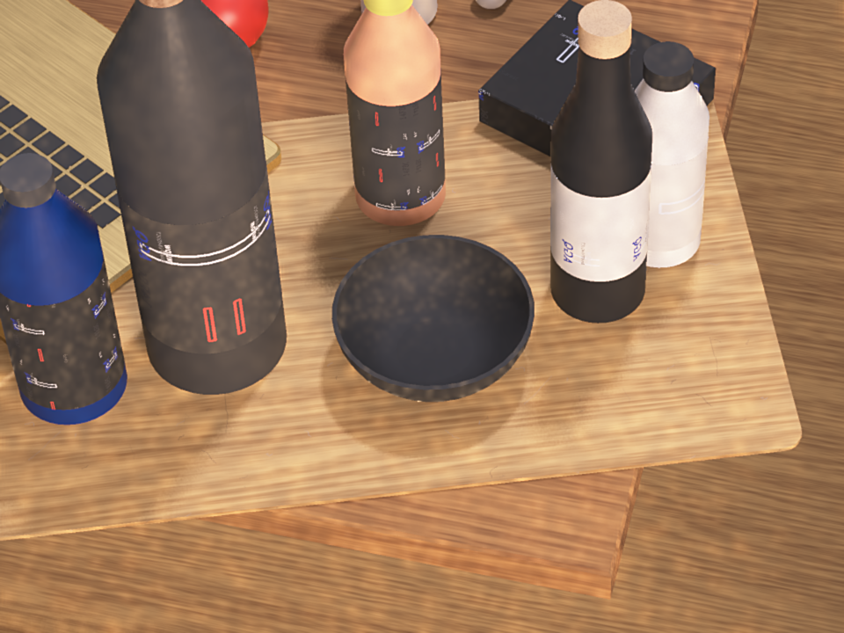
Operator: Work out how far the bottle at (600, 177) is from the bowl at (433, 316).
A. 0.34 metres B. 0.16 metres
Robot: B
Operator: depth from camera for the bowl at (433, 316)
A. 1.58 metres B. 0.40 metres C. 3.14 metres D. 0.79 metres
Robot: A
Operator: Check whether the distance from the camera to the spot at (11, 561) is below 4 metres.
A. Yes B. No
Robot: A
Operator: Which is further into the scene, the spot at (95, 283) or the spot at (47, 14)?
A. the spot at (47, 14) B. the spot at (95, 283)
Robot: A
Operator: How far into the scene is the bottle at (600, 177), counting from the camera?
A. 2.68 metres B. 1.47 metres
Robot: B
